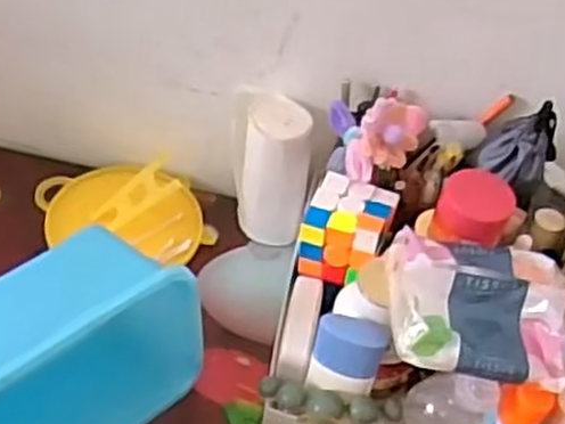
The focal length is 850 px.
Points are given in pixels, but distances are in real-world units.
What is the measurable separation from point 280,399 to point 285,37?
0.27 metres

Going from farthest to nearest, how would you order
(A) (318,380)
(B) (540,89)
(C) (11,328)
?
(B) (540,89) > (A) (318,380) > (C) (11,328)

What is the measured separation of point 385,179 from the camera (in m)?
0.63

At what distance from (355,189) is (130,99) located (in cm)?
25.0

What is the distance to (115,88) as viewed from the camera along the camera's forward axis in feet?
2.46

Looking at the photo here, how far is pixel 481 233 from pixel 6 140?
0.47 meters

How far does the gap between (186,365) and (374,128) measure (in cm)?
21.2

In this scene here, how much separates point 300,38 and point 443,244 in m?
0.19

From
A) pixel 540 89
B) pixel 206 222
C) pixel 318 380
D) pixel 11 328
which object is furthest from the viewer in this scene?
pixel 206 222

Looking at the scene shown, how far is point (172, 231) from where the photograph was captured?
2.344 feet

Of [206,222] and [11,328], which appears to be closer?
[11,328]

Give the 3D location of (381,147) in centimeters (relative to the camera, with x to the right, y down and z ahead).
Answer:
(6.8, -4.5, 59.6)

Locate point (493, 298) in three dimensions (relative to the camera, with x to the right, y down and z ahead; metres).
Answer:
(0.129, 0.053, 0.522)

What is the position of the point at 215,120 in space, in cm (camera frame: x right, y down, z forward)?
(-5.7, -7.7, 71.9)

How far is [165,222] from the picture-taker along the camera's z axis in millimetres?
719

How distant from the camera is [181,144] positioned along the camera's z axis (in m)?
0.75

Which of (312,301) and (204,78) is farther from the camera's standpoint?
(204,78)

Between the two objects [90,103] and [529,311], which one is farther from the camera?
[90,103]

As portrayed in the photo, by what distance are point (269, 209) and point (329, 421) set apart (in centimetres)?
20.9

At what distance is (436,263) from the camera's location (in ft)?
1.73

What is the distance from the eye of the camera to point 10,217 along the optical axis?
0.72 metres

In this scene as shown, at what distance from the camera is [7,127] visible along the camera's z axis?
79.3 cm

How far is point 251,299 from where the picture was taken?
28.05 inches
